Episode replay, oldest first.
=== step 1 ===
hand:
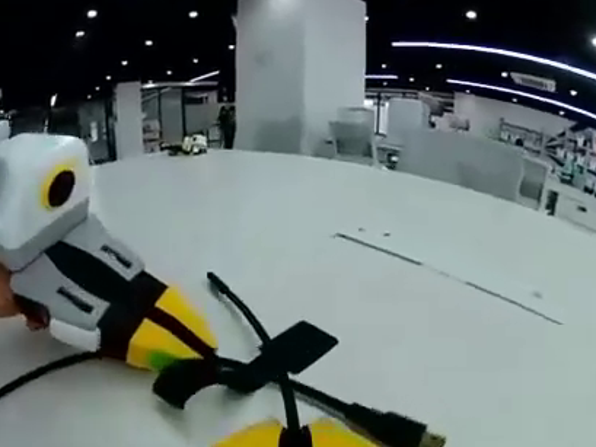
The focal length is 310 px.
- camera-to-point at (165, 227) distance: 16.2 inches
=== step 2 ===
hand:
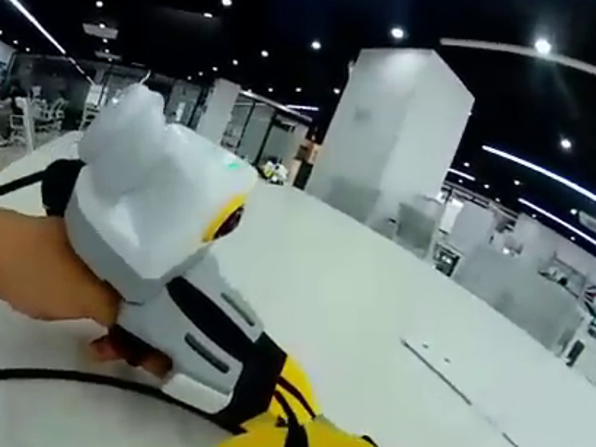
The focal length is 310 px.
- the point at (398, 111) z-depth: 106.4 inches
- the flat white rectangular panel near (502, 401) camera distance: 10.9 inches
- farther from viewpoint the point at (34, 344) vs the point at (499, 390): the point at (499, 390)
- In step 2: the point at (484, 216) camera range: 82.1 inches
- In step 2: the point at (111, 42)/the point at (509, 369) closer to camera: the point at (509, 369)
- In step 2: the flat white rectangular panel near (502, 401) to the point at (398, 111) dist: 112.0 inches
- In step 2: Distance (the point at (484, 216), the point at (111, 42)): 259.5 inches
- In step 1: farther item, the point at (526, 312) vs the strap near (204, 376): the point at (526, 312)
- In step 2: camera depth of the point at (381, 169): 108.9 inches
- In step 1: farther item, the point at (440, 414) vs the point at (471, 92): the point at (471, 92)
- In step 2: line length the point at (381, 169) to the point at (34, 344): 112.4 inches
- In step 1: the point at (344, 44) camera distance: 112.8 inches
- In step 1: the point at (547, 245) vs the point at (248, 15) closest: the point at (547, 245)
